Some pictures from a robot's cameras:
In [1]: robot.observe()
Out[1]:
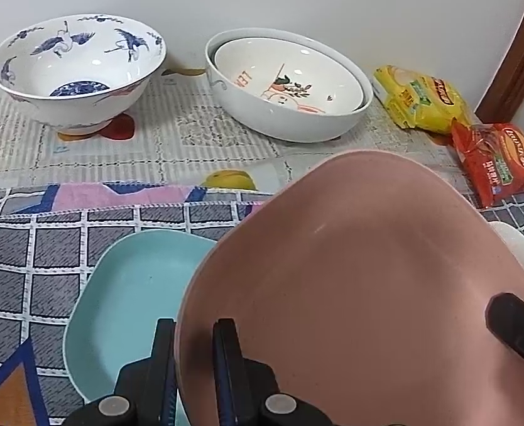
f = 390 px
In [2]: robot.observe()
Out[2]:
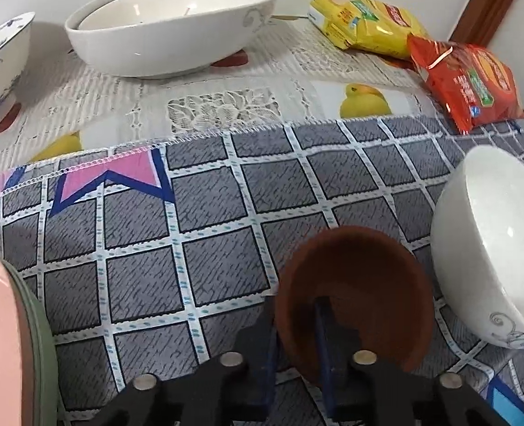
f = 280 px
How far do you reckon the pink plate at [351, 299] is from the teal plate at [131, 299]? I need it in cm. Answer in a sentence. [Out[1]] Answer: Going straight from the pink plate at [351, 299] to the teal plate at [131, 299] covers 16.5 cm.
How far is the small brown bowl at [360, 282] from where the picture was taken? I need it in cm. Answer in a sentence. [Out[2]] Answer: The camera is separated from the small brown bowl at [360, 282] by 12.3 cm.
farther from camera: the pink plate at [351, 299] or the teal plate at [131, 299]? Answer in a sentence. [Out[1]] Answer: Between the pink plate at [351, 299] and the teal plate at [131, 299], the greater distance from the camera belongs to the teal plate.
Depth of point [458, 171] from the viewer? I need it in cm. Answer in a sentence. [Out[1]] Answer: Point [458, 171] appears at a camera distance of 48.8 cm.
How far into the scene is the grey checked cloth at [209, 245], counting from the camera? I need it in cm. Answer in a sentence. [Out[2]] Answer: The distance between the lens and the grey checked cloth at [209, 245] is 14.0 cm.
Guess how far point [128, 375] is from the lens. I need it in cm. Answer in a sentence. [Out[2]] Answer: From where the picture was taken, point [128, 375] is about 10.2 cm away.
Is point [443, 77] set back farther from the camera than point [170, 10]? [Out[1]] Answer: Yes
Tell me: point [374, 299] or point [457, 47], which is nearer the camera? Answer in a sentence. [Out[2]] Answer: Between point [374, 299] and point [457, 47], the one that comes first in depth is point [374, 299].
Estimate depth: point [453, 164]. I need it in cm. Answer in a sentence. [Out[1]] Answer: Point [453, 164] lies at roughly 50.9 cm from the camera.
